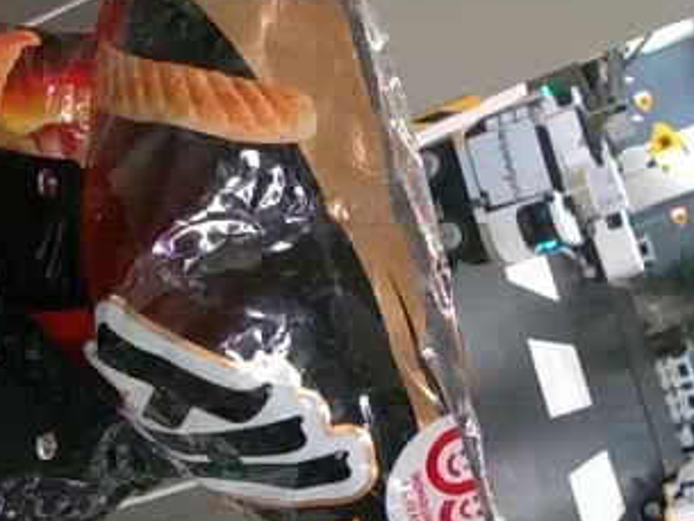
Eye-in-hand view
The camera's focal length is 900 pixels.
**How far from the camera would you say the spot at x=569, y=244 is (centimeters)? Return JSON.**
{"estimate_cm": 386.7}

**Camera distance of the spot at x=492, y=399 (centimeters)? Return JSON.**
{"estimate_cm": 417.8}

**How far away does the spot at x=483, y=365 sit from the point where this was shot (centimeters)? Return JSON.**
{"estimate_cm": 419.7}

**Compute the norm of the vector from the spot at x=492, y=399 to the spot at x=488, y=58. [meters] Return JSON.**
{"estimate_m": 2.625}

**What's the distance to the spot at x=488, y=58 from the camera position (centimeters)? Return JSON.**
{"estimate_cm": 181.4}

